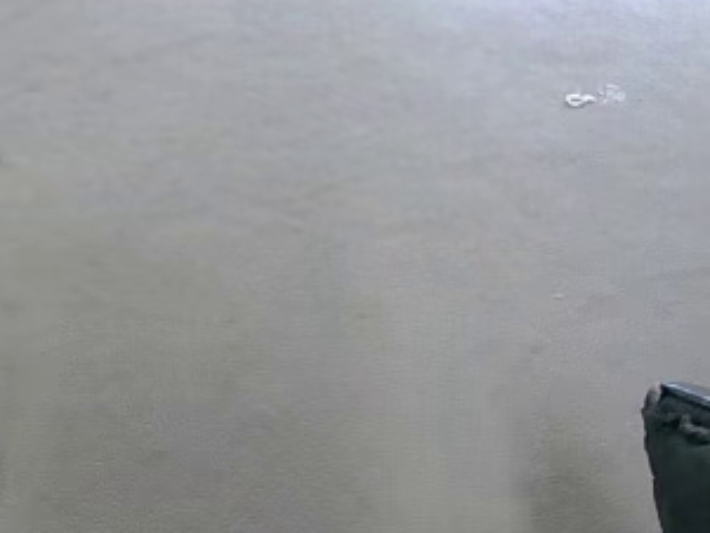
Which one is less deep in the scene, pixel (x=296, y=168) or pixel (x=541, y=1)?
pixel (x=296, y=168)

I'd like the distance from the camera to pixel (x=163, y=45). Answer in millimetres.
193 mm

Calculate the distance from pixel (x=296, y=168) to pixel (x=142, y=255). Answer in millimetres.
34 mm

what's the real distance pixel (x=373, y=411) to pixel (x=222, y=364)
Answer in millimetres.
22 mm

